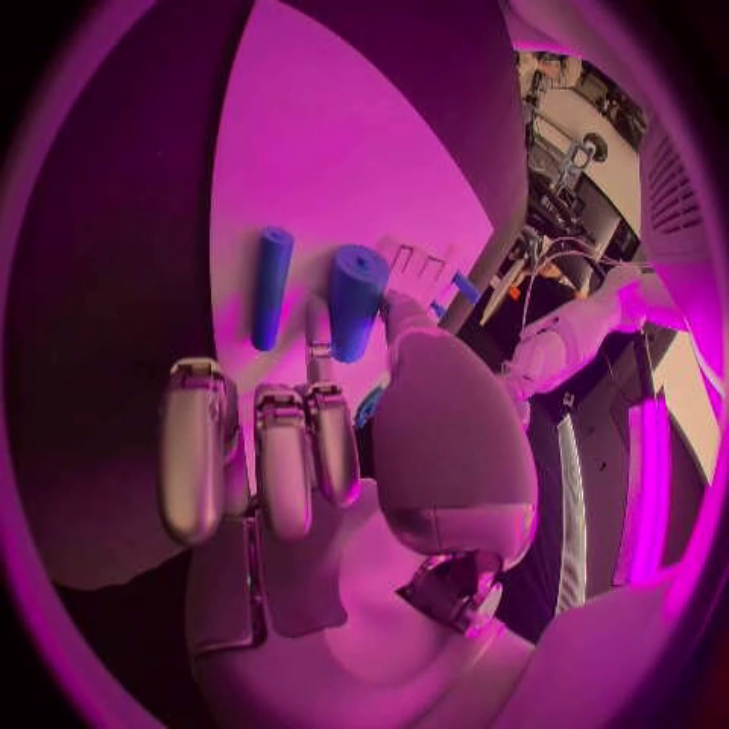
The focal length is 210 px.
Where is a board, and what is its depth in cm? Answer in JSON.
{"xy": [302, 154], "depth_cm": 6.5}
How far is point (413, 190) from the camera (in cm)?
11.8
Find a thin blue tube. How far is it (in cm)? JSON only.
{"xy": [271, 284], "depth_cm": 8.0}
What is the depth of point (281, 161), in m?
0.062
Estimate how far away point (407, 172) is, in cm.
10.4
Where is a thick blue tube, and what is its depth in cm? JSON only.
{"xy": [357, 299], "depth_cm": 11.3}
